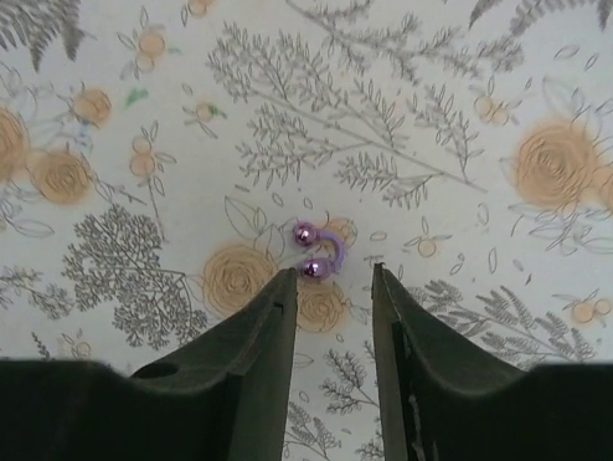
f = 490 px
The image puts the counter at (525, 51) at a depth of 9.2 in.
The image puts pixel (283, 343) at a depth of 4.6 in.
The image puts pixel (3, 311) at a depth of 10.5 in.
The image puts pixel (330, 400) at a depth of 10.2 in.
The image puts pixel (72, 174) at a depth of 10.1 in.
The image puts pixel (364, 346) at a depth of 10.0 in.
The vector from pixel (330, 400) to the counter at (525, 51) has a length of 8.1 in.
In camera coordinates, pixel (343, 285) has a depth of 9.9 in.
